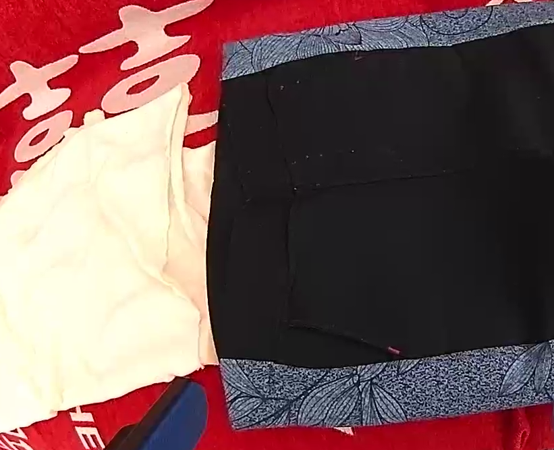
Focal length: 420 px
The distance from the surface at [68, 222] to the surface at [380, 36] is 341 mm.
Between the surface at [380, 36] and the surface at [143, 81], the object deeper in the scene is the surface at [143, 81].
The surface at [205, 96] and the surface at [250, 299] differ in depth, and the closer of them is the surface at [250, 299].
